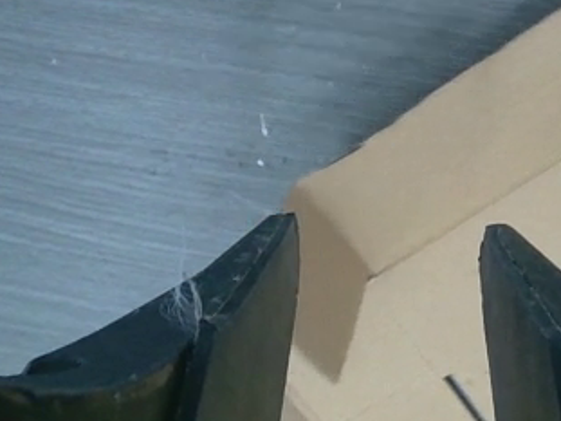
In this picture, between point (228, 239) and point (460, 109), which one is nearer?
point (460, 109)

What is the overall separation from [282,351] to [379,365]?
21.5cm

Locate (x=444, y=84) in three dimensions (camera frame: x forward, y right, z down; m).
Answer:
(0.302, 0.072, -0.055)

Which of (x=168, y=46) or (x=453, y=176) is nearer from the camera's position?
(x=453, y=176)

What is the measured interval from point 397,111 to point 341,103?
0.083ft

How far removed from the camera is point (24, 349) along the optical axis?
0.380 meters

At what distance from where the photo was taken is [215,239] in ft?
1.127

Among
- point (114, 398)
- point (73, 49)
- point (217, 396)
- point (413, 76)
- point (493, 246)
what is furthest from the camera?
point (73, 49)

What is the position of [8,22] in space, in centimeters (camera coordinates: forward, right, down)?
(33.7, -12.3, -8.6)

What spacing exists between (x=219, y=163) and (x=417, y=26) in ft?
0.361

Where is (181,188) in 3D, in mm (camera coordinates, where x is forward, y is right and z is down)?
(341, -45, -11)

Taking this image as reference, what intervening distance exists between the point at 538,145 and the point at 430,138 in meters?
0.049

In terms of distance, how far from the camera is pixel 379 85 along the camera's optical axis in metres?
0.309

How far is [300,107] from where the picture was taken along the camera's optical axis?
319mm

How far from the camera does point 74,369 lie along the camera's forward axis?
0.252 feet

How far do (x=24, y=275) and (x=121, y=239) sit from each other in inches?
2.12

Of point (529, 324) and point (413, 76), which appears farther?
point (413, 76)

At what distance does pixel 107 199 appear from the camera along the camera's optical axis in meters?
0.350

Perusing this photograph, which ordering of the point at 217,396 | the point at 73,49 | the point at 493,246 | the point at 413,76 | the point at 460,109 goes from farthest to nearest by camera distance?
the point at 73,49, the point at 413,76, the point at 460,109, the point at 493,246, the point at 217,396

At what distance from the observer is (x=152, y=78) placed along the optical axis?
33.0 cm

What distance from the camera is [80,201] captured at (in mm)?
353

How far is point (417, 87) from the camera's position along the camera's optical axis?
306 millimetres

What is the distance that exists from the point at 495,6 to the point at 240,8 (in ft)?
0.367
